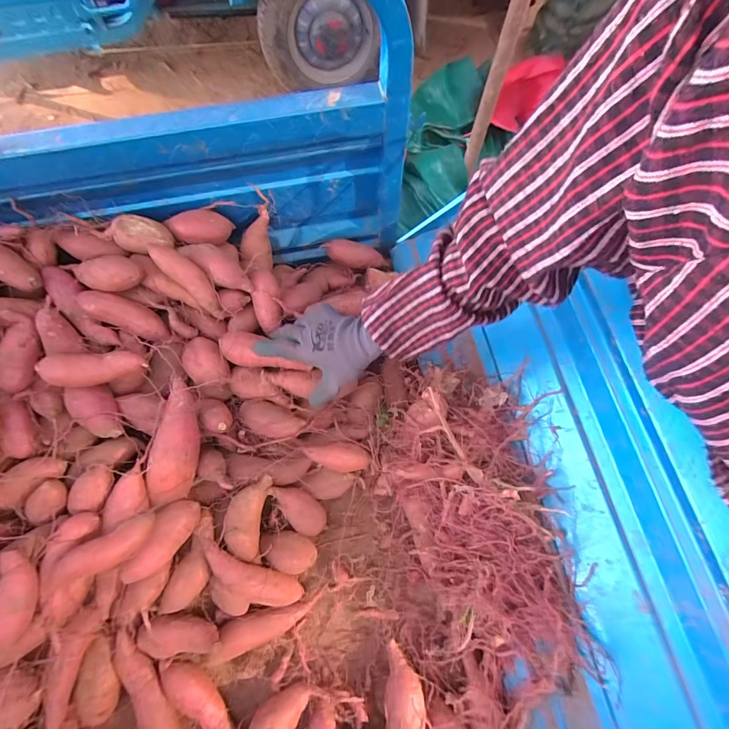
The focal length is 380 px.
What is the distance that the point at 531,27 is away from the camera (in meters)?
1.65

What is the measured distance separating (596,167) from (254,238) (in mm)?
484

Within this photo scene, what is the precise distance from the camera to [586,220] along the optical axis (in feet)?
0.70

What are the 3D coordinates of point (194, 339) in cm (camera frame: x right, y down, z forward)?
(-24.0, -3.5, 53.7)

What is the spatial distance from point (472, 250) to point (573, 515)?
341 millimetres

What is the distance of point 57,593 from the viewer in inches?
16.48

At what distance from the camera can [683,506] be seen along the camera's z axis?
384 mm

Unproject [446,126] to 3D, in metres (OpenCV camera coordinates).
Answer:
(0.333, -0.963, 1.537)

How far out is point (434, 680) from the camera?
18.54 inches

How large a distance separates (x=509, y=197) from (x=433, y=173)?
1248mm

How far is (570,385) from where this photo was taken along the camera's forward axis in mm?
483

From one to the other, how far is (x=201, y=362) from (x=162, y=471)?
0.476 ft

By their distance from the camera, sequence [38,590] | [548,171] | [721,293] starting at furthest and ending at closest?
[38,590] > [548,171] > [721,293]

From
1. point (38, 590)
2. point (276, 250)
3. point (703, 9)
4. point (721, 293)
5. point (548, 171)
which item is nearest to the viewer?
point (703, 9)

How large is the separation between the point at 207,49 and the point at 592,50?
6.691 feet

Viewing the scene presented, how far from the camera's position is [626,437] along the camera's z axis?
1.402 ft

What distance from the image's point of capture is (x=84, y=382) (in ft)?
1.59

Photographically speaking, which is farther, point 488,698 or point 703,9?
point 488,698

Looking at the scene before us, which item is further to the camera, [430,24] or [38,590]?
[430,24]

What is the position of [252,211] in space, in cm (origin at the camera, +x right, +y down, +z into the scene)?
(-17.1, -23.3, 57.8)

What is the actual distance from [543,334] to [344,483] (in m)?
0.35

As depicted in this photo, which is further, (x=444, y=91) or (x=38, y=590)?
(x=444, y=91)

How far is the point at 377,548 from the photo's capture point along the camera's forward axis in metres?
0.54
